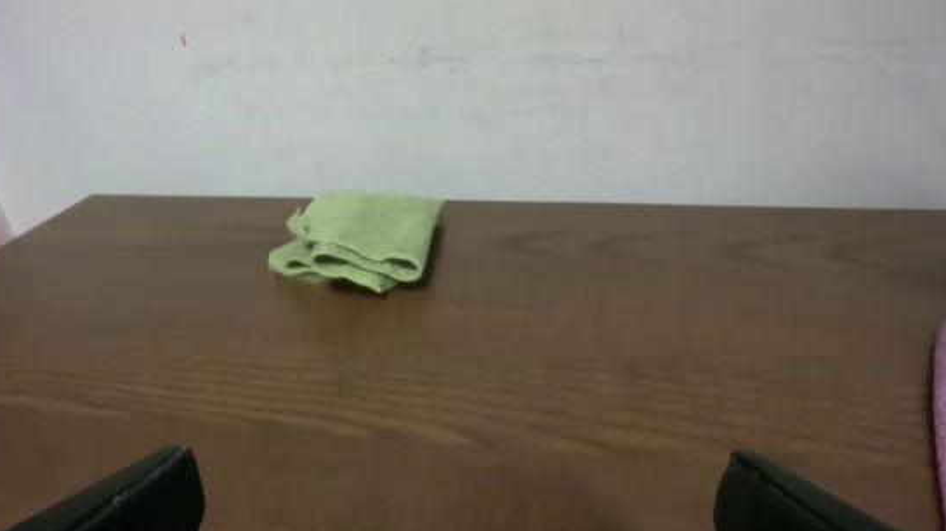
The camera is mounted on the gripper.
Input: After a 70cm push forward along its pointing axis, is the end effector still shy of the green cloth at (363, 233)?
Output: No.
Input: Must the end effector translate rightward to align with the green cloth at (363, 233)?
Output: No.
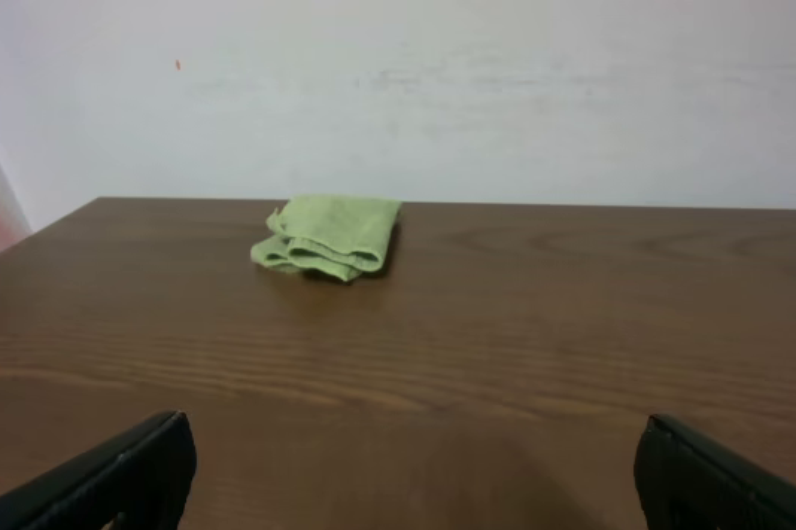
Input: After a 70cm push forward along its pointing axis, is the end effector still shy of the green cloth at (328, 228)?
Output: No.
Input: Must the end effector translate rightward to align with the green cloth at (328, 228)?
Output: No.
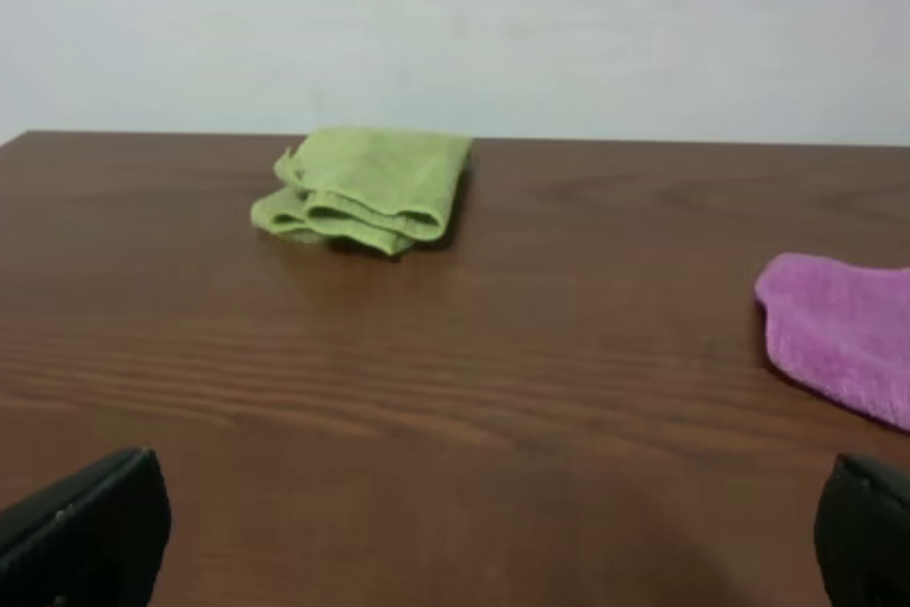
Input: After a 20cm push forward along its pointing axis, is the end effector still shy of the green cloth at (371, 178)?
Output: Yes.
Input: Must the end effector translate rightward to align with the green cloth at (371, 178)?
Output: No.
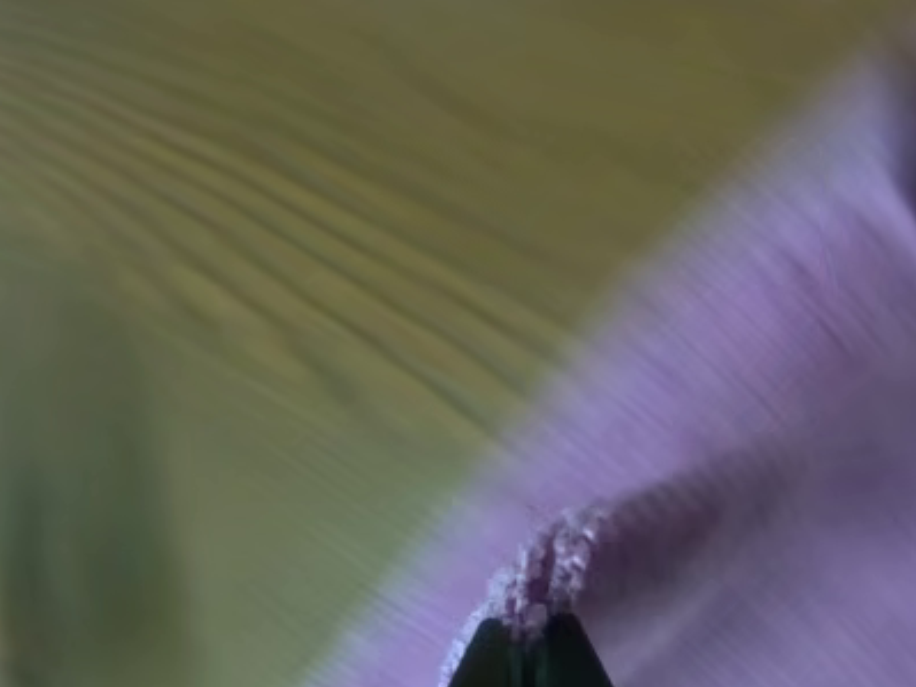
Input: After a 10cm push forward along its pointing axis, is the end effector still shy of the purple cloth at (901, 417)?
Output: No.
Input: Must the end effector translate rightward to align with the purple cloth at (901, 417)?
Output: Yes.
